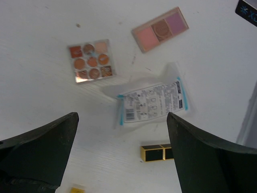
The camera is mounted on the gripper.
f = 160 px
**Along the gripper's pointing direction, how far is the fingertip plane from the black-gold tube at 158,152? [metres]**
0.021 m

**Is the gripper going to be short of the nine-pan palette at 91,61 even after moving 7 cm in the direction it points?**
yep

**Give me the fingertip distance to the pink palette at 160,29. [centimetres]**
21.3 cm

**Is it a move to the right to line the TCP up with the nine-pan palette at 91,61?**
nope

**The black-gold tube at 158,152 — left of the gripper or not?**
nope

